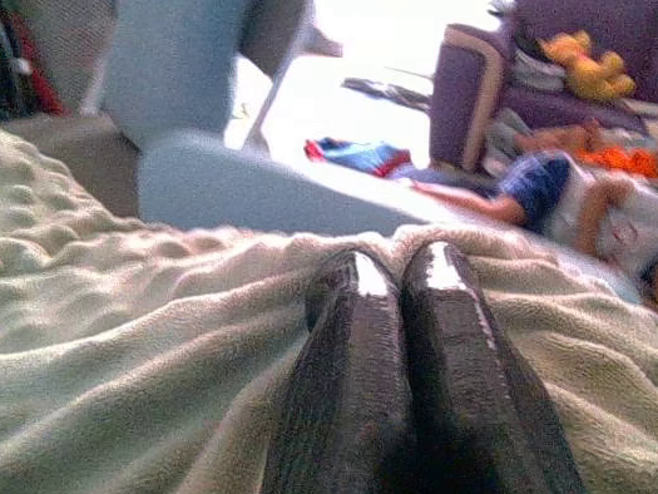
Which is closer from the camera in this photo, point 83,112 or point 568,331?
point 568,331

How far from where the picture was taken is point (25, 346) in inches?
4.91

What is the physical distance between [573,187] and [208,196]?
0.877 m

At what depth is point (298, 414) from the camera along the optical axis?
6.1 cm

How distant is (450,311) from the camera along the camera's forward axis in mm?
71

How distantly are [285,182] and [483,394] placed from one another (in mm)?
301

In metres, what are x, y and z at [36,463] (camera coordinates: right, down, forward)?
(-0.048, 0.036, 0.087)

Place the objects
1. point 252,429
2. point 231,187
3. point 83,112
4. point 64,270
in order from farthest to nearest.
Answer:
point 83,112, point 231,187, point 64,270, point 252,429

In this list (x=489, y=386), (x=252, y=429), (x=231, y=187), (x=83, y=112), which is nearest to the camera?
(x=489, y=386)

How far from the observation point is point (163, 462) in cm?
8.8

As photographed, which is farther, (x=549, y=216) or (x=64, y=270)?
(x=549, y=216)

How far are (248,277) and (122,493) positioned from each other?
0.177 feet

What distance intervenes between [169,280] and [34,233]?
2.53 inches

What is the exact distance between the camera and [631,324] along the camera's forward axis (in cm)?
11.2

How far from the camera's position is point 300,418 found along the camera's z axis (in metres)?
0.060

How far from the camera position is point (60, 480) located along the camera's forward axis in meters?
0.087

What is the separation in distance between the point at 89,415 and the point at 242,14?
2.402 ft

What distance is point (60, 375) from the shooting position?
103mm

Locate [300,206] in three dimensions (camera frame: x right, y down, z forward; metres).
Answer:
(-0.019, -0.028, 0.349)

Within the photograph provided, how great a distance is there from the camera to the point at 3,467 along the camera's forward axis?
0.286ft

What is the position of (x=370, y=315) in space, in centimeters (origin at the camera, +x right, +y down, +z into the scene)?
(0.6, 0.9, 7.0)

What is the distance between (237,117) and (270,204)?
47.6cm

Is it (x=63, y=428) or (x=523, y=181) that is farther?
(x=523, y=181)
